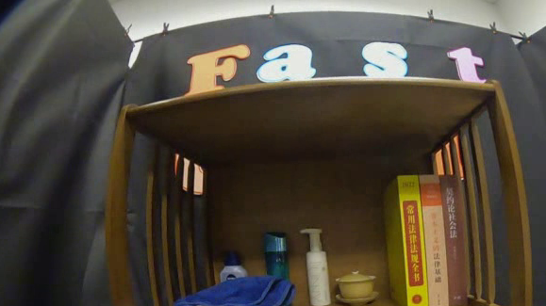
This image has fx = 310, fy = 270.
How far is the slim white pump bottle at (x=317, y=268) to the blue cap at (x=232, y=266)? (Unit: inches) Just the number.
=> 7.9
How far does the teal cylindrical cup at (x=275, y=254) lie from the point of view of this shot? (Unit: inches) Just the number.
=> 26.2
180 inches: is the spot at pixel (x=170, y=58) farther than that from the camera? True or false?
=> false
